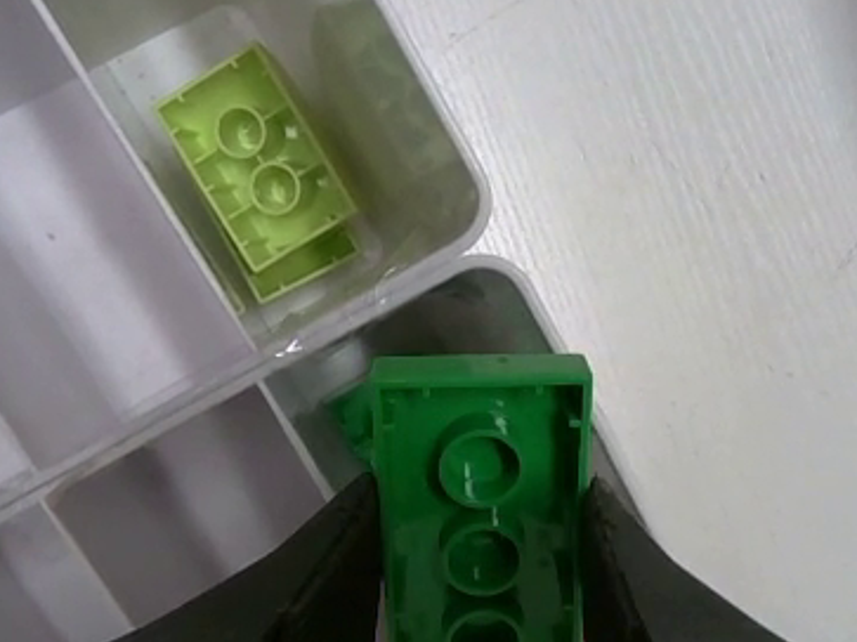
The gap from the gripper tips to the green brick located at (482, 435) is around 0.8 inches.
